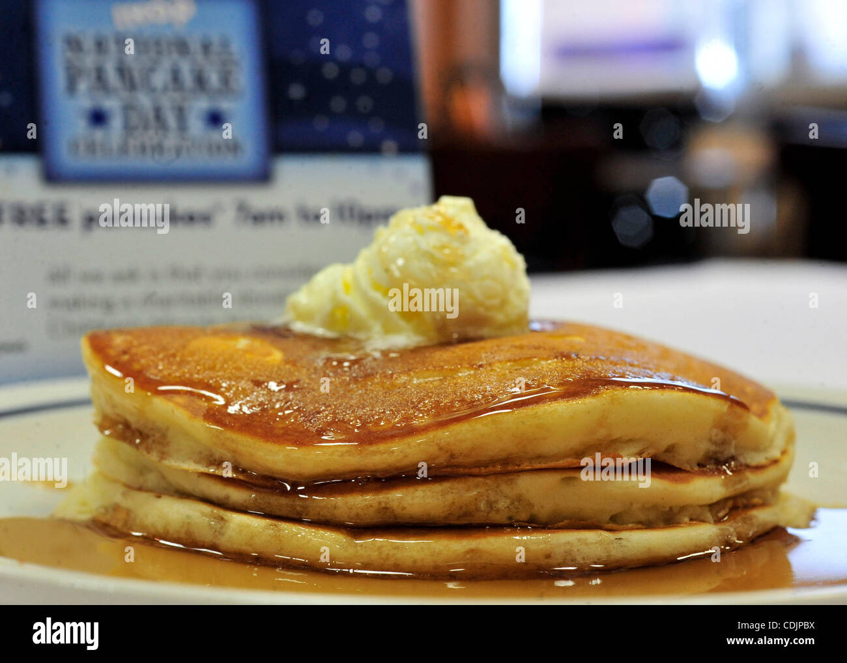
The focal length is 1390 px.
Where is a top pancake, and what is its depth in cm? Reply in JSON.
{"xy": [423, 399], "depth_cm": 23.0}
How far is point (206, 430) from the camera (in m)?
0.231
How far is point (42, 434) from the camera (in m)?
0.302
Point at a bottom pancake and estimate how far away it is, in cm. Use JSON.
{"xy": [416, 543], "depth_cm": 22.4}
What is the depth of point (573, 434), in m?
0.227
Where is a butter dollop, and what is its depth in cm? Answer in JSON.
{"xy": [419, 284], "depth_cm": 25.9}
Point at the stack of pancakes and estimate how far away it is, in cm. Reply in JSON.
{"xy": [430, 450], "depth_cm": 22.3}
